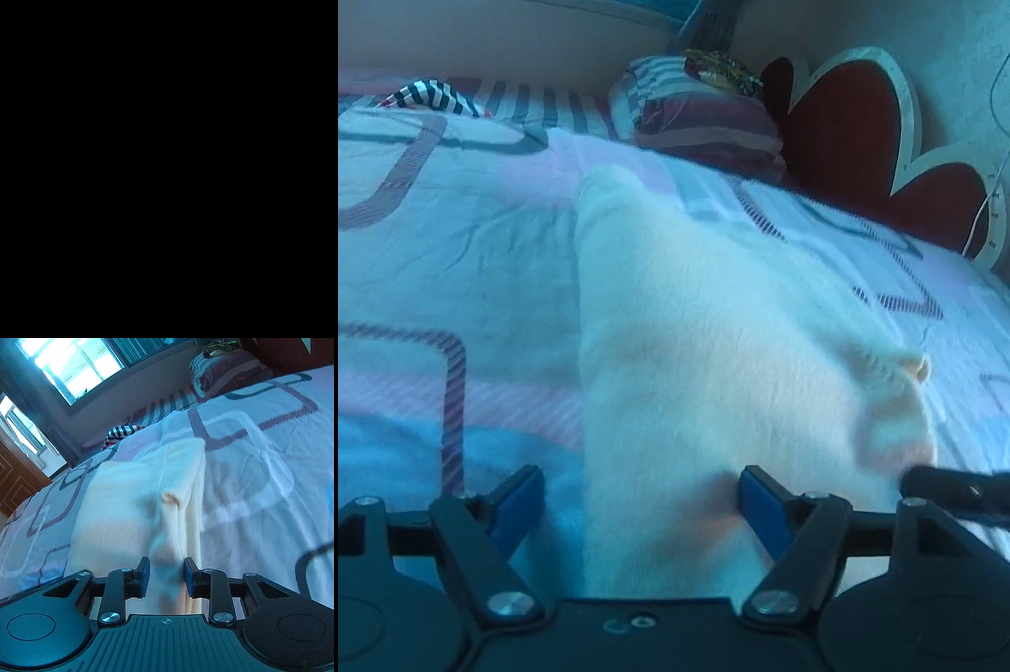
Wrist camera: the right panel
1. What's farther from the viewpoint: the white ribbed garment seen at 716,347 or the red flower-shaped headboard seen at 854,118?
red flower-shaped headboard
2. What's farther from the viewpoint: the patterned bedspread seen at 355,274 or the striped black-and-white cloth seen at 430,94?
striped black-and-white cloth
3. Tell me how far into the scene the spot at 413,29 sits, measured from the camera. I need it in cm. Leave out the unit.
127.1
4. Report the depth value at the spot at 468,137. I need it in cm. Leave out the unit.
36.6
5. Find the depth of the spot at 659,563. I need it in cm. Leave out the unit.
12.5
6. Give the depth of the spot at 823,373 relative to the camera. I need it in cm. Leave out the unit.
20.5
